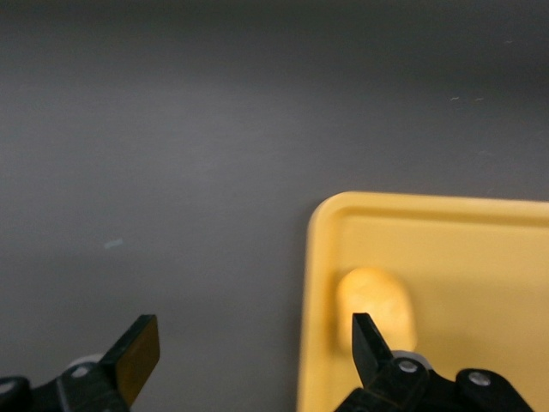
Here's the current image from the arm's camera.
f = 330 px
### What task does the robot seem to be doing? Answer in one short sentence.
The gripper seems to be reaching to pick up or set down a rounded object in the tray.

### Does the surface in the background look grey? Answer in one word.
Yes

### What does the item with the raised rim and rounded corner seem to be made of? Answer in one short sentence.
It seems to be made of smooth plastic.

### please estimate depth for the tray near 481,250
Roughly is fine.
Approximately 329 millimeters

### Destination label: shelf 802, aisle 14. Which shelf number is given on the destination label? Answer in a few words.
Shelf 802

### Report the depth value at the potato near 377,297. Roughly is fine.
Approximately 305 millimeters

